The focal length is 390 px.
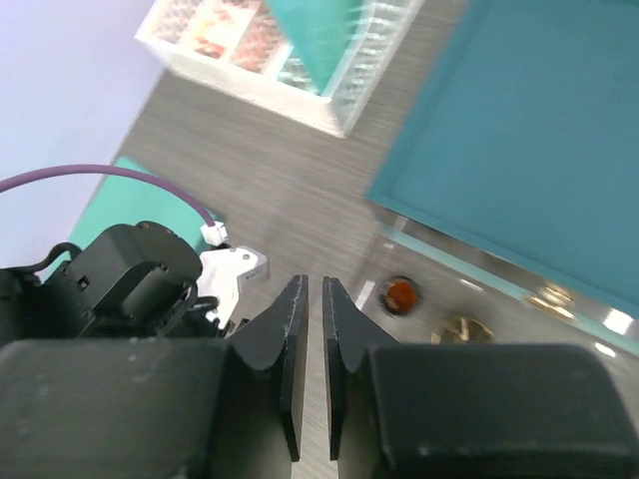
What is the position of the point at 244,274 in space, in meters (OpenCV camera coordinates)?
(-0.068, 0.032, 0.349)

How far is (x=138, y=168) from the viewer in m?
0.62

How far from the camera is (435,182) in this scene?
309 mm

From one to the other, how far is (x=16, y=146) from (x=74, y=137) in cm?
7.9

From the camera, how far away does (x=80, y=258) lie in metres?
0.25

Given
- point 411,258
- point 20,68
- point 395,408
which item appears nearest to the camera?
point 395,408

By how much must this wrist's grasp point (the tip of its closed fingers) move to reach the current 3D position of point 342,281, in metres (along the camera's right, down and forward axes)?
(0.030, 0.035, 0.331)

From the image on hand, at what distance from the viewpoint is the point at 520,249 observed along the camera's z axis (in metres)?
0.28

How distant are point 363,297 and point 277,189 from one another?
19.0 centimetres

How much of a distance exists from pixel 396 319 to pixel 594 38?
31.6 centimetres

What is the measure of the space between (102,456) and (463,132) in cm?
32.7

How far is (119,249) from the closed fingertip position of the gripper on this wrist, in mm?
152

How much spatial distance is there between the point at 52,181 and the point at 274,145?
1.170 ft

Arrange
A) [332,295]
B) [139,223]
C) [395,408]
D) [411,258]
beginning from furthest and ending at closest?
[411,258] → [139,223] → [332,295] → [395,408]

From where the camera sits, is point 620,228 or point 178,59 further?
point 178,59

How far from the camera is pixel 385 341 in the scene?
8.5 centimetres

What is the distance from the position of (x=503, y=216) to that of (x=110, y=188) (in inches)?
22.74

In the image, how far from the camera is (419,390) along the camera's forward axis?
0.03 m

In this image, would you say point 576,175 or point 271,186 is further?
point 271,186

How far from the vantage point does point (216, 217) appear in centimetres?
55.3

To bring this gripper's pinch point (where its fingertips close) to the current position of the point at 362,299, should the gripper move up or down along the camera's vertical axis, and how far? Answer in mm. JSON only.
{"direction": "down", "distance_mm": 55}

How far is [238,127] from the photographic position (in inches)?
22.77

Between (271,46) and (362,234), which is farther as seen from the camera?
(271,46)

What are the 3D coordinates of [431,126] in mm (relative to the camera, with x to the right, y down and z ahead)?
(91, -92, 319)

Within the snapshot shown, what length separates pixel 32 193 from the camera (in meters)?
0.58

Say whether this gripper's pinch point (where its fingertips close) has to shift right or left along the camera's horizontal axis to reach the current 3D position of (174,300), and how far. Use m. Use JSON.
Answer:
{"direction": "left", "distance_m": 0.100}

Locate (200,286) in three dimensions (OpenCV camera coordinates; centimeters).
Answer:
(-10.4, 4.1, 33.5)
